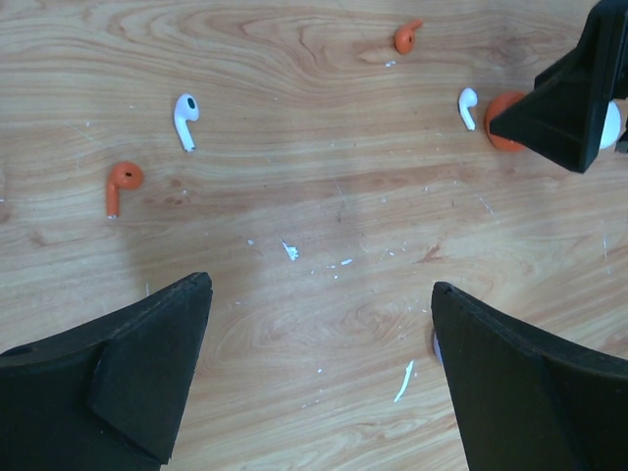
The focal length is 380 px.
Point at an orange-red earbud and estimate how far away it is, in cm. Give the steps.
Position in the image: (128, 176)
Edge pixels: (106, 205), (135, 165)
Size in pixels = sqrt((135 - 106)**2 + (205 - 165)**2) = 49 px
Actual size ~ 2.8 cm
Distance from the camera = focal length * actual size / size in pixels = 380 * 2.8 / 49 = 21.7 cm
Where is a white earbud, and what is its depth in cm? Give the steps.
Position in the image: (186, 110)
Edge pixels: (182, 143), (189, 95)
Size in pixels = sqrt((189 - 182)**2 + (143 - 95)**2) = 49 px
Actual size ~ 2.8 cm
Distance from the camera = focal length * actual size / size in pixels = 380 * 2.8 / 49 = 21.7 cm
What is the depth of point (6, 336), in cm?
20.2
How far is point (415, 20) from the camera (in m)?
0.294
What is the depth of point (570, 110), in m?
0.237
